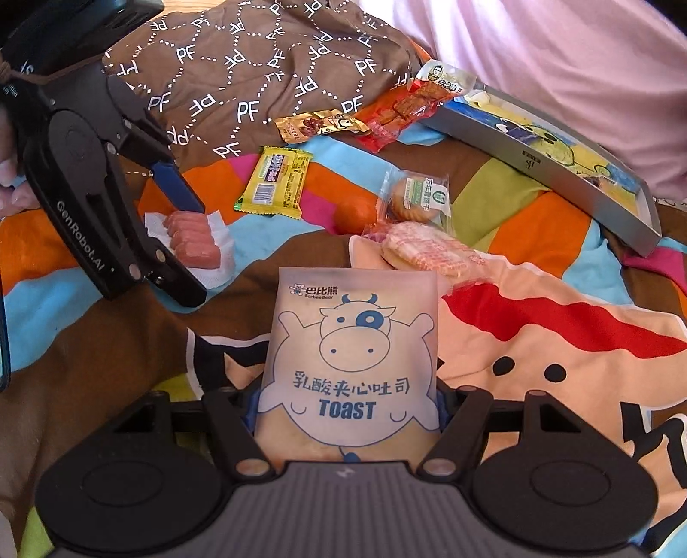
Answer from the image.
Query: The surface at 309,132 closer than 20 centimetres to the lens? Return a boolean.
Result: False
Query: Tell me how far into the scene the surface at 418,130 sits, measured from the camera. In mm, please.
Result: ~376 millimetres
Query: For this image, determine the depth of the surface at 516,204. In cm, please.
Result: ~28.3 centimetres
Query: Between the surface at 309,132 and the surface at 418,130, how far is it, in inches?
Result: ~5.9 inches
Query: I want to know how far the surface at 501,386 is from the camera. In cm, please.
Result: ~16.5 centimetres
